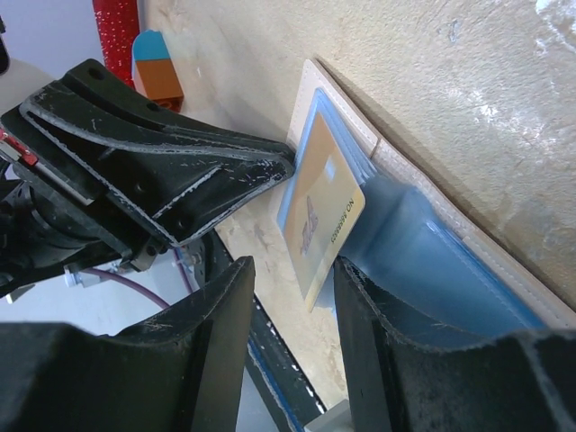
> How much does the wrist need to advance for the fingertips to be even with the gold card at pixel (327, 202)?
18 millimeters
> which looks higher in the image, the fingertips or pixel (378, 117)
Pixel (378, 117)
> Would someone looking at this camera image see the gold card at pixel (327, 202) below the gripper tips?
No
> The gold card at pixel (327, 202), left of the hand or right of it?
Right
